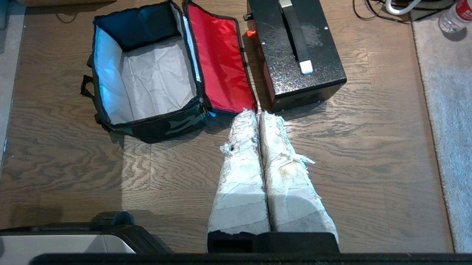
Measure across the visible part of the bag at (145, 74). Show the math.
Real size ≈ 47.0 cm
Edges: (80, 89), (242, 52)
Apparent size = sqrt((242 - 80)^2 + (89 - 52)^2) = 166 px
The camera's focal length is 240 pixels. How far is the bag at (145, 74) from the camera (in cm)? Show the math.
Depth = focal length * real size / apparent size = 240 * 47.0 / 166 = 68.0 cm
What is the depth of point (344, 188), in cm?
58.3
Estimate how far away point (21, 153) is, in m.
0.643
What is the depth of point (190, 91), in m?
0.642
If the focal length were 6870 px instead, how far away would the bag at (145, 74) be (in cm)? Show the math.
Depth = focal length * real size / apparent size = 6870 * 47.0 / 166 = 1945.1 cm
